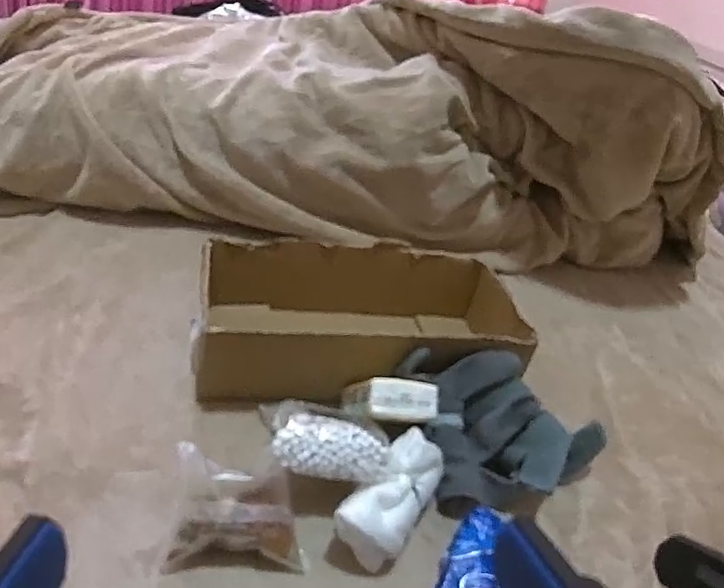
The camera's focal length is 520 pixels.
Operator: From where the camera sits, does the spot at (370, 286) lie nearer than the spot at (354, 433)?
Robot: no
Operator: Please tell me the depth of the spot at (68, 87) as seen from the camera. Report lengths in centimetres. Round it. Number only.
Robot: 51
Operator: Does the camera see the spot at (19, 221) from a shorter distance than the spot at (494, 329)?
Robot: no
